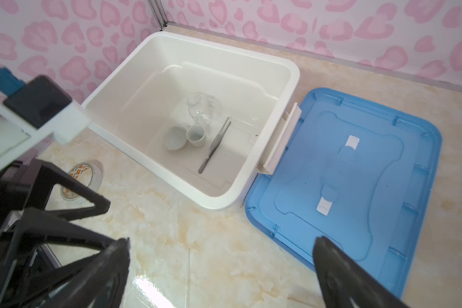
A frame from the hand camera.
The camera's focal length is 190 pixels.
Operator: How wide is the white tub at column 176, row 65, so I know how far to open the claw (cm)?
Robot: 23.1 cm
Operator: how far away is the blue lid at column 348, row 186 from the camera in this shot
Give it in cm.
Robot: 34.1 cm
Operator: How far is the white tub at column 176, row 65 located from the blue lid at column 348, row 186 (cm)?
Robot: 42.6 cm
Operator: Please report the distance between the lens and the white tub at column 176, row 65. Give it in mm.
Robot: 441 mm
